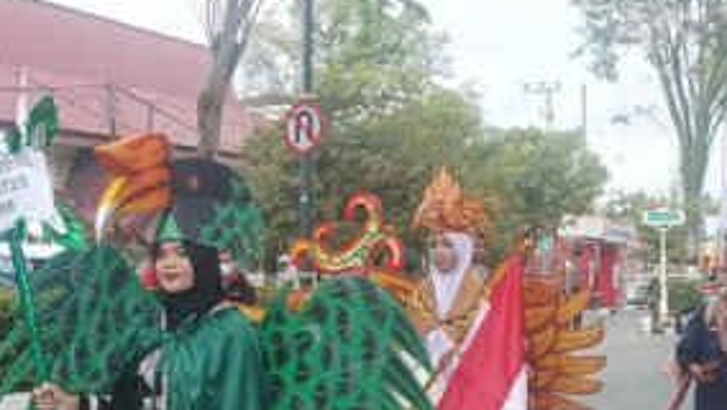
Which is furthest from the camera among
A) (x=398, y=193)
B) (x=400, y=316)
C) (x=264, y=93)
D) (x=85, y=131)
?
(x=264, y=93)

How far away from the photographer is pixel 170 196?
151 inches

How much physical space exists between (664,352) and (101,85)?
15875 mm

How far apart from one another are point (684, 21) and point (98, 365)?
87.6 feet

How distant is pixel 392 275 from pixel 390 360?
2.04 metres

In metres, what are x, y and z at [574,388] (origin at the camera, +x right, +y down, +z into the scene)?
(0.92, 0.80, 5.80)

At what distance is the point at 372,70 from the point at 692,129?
7144 mm

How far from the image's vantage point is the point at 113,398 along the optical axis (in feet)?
12.5

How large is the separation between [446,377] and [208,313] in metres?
2.03

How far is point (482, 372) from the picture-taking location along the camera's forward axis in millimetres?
5537

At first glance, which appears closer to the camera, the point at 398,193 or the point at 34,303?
the point at 34,303

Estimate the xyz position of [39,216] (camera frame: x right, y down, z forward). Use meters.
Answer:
(-0.96, 0.04, 3.98)

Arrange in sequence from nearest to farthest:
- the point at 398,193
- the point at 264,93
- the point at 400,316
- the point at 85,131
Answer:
the point at 400,316, the point at 398,193, the point at 85,131, the point at 264,93

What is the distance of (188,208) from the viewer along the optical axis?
3.85 m

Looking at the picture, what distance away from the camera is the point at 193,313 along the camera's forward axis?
3850 millimetres

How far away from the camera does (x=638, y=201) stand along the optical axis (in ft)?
254

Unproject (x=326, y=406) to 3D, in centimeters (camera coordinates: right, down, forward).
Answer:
(-11, 59, 388)

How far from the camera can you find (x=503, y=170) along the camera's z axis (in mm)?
31854

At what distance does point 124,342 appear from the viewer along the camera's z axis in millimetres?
4053

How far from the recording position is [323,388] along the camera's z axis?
12.7 feet

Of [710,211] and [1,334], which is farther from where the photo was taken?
[710,211]

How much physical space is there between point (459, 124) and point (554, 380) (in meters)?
25.1

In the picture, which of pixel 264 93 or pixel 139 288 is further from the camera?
pixel 264 93
